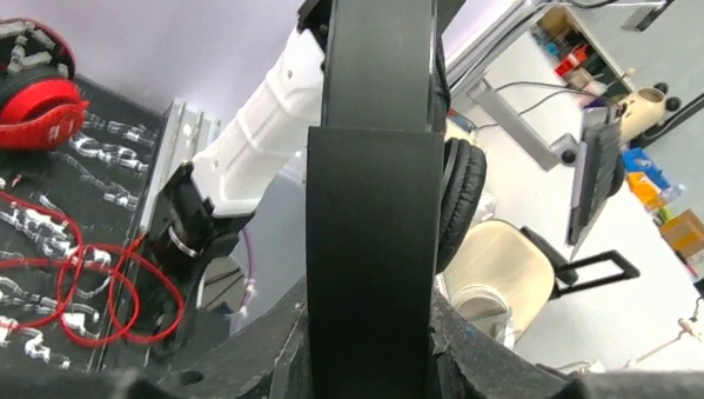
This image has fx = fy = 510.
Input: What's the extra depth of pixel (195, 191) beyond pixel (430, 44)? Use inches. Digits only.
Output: 16.1
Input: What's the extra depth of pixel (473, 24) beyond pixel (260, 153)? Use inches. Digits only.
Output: 10.5
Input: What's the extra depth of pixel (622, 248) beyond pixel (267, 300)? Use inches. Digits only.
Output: 53.8
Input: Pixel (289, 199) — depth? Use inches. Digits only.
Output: 32.9
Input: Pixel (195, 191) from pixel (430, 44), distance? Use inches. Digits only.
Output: 17.4
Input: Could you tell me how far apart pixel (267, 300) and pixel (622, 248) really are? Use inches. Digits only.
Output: 72.6
